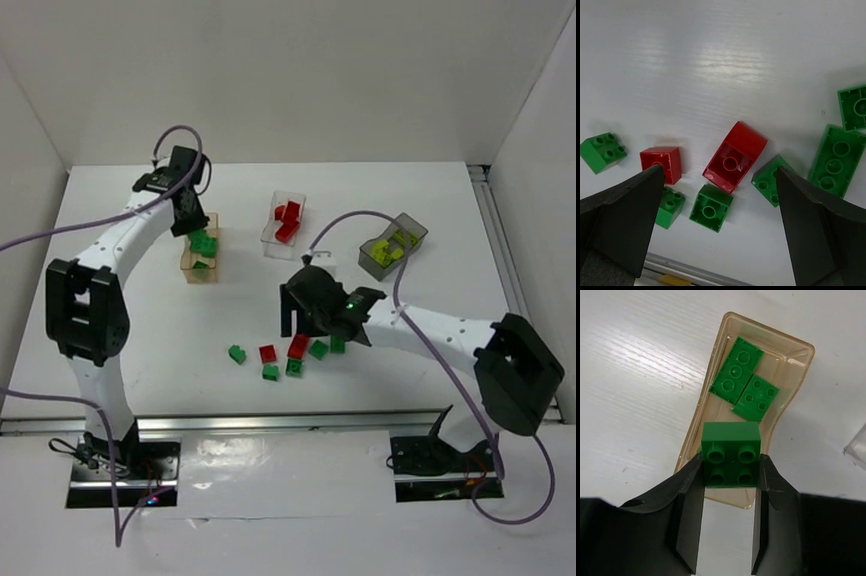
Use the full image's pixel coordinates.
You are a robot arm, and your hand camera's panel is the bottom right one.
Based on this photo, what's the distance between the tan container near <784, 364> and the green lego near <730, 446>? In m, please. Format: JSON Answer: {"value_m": 0.160}
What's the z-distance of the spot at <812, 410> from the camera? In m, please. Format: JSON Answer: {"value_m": 0.266}
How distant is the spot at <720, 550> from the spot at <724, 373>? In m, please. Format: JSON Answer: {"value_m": 0.230}
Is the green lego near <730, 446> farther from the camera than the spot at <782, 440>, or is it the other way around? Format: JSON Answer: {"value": "spot at <782, 440>"}
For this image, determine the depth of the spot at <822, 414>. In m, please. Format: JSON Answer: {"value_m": 0.268}
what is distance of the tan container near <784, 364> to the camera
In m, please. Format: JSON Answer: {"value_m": 0.253}
